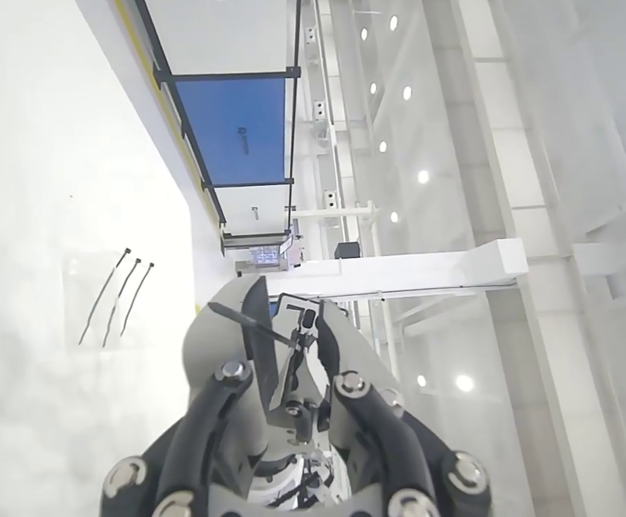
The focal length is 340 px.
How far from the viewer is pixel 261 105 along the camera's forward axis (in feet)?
7.036

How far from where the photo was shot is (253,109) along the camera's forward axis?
2.165 meters

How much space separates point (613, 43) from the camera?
2.333 metres

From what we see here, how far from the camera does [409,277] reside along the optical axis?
2804 mm

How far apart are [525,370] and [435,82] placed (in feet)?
9.809

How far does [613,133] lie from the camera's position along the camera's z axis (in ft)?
7.797

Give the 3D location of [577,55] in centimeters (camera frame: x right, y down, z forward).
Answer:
(193.7, -149.2, 259.8)

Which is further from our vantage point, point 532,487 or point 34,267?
point 532,487

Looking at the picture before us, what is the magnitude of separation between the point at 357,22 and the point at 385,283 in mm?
4582

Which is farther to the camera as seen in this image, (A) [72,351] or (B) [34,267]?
(A) [72,351]

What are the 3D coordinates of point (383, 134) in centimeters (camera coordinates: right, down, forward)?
(95.0, -165.4, 472.0)

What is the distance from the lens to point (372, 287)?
9.345 feet

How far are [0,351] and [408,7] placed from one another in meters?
5.140

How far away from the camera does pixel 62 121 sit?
0.295 m

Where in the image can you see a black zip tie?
(249,321)

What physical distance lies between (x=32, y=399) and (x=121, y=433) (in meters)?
0.167

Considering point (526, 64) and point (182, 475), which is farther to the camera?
point (526, 64)

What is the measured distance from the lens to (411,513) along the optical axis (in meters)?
0.057
